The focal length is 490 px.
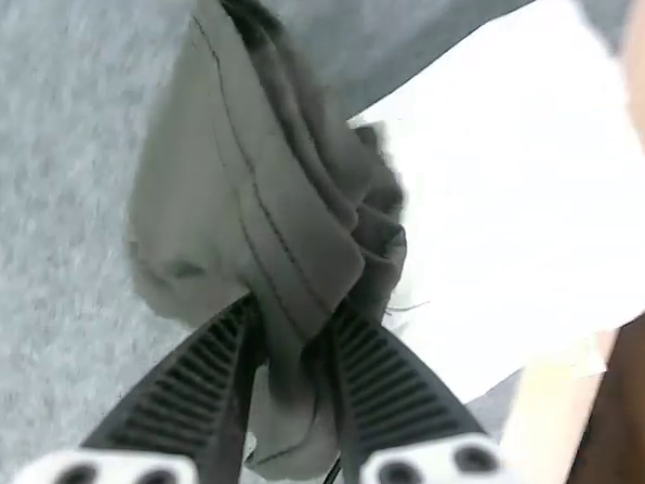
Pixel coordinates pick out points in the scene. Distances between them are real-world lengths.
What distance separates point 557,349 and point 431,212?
92 mm

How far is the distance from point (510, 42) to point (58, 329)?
282mm

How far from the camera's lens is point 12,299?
29.0 centimetres

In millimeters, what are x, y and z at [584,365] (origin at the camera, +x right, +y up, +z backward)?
(129, -60, -243)

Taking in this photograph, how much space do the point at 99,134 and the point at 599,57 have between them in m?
0.24

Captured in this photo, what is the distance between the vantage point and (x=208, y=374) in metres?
0.10

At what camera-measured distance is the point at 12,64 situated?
0.846 ft

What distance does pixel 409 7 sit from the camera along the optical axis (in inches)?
8.37

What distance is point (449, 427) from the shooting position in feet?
0.28

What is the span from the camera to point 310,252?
0.415ft

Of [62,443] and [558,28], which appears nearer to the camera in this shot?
[558,28]

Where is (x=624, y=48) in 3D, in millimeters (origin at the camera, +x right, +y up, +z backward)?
(129, 83, -209)

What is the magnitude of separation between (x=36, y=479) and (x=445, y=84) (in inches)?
7.90

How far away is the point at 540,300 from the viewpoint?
0.23m

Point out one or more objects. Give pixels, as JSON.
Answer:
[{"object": "bunched olive shirt", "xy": [254, 186]}]

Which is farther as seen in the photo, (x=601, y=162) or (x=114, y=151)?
(x=114, y=151)

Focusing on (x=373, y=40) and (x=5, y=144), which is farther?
(x=5, y=144)

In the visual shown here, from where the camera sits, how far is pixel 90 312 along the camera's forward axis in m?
0.28
